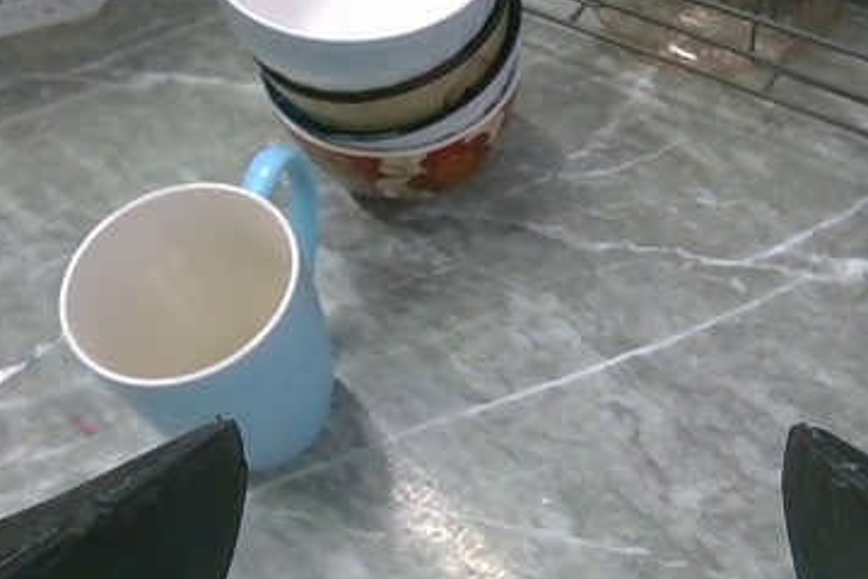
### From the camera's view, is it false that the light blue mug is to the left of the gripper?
no

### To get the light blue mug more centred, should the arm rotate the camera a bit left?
yes

